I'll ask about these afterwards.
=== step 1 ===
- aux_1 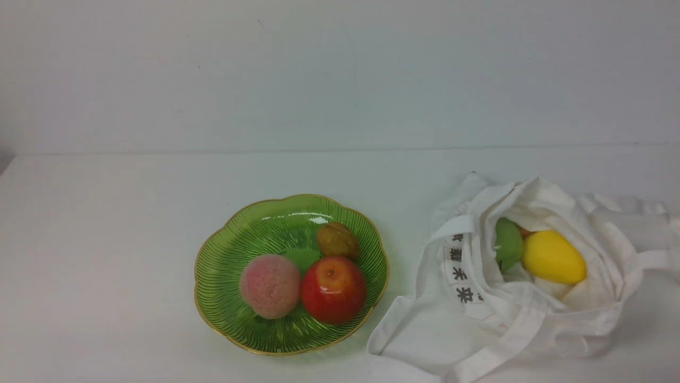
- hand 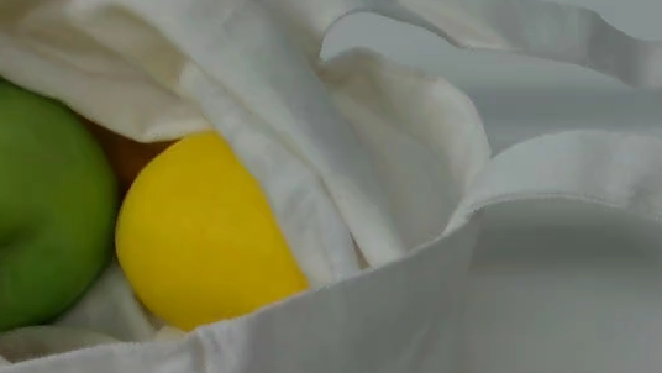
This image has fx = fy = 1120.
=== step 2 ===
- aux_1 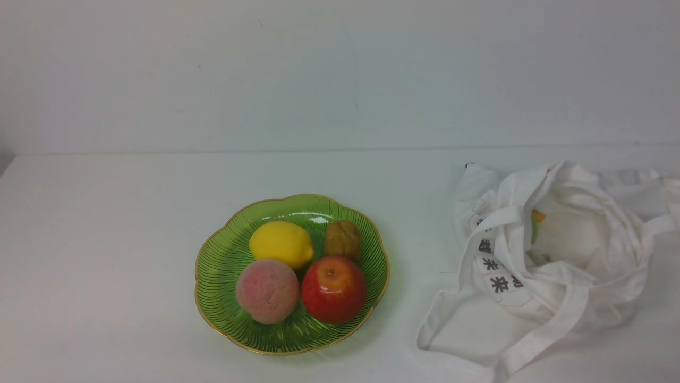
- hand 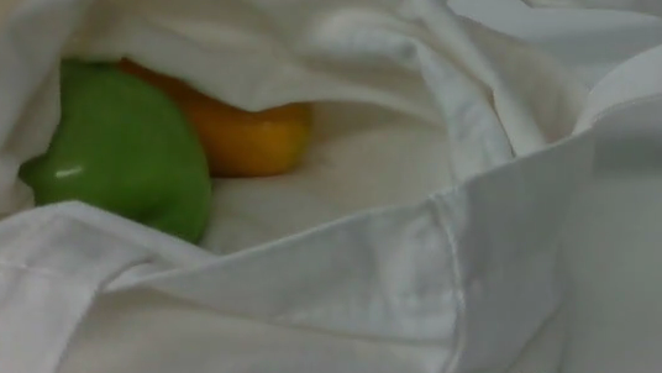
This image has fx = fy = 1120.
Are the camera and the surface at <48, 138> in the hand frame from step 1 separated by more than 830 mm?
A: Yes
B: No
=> B
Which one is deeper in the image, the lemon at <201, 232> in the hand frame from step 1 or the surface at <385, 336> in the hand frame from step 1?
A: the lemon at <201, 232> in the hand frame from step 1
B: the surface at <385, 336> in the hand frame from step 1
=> A
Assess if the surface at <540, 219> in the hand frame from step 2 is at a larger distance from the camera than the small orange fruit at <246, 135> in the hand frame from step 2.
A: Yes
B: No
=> B
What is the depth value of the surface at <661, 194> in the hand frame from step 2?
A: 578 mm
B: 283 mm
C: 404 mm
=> C
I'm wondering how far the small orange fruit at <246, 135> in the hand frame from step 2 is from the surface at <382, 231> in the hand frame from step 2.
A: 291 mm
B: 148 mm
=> B
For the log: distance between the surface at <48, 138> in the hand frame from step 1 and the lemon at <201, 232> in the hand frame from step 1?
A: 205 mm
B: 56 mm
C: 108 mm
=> B
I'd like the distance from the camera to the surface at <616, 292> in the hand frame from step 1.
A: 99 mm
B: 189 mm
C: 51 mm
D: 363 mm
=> D
